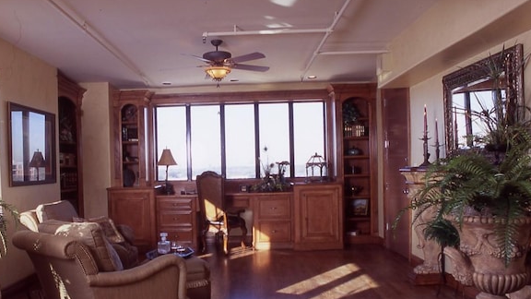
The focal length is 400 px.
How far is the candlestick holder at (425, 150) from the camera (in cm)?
426.6
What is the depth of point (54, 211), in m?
3.88
